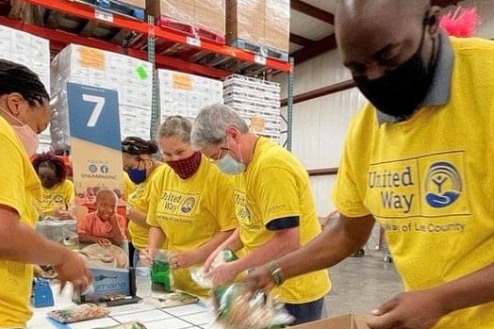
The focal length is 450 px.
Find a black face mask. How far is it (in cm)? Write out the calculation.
Location: (400, 85)
Edge pixels: (374, 106), (433, 62)
Size in the image = sqrt((433 - 374)**2 + (106 - 62)**2) = 74 px
Actual size ~ 11.8 cm
Distance = focal length * actual size / size in the image = 450 * 11.8 / 74 = 71.8 cm
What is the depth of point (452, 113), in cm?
71.1
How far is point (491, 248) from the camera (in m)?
0.703
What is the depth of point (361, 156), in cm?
88.0
